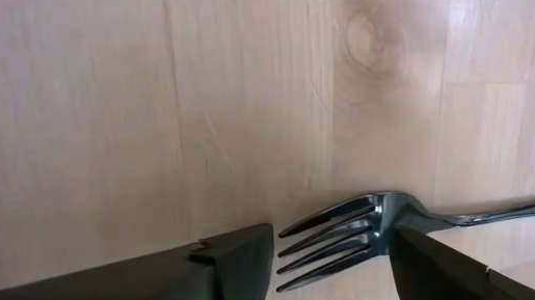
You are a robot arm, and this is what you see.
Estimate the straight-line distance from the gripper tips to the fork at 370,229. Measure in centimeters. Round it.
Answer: roughly 3 cm
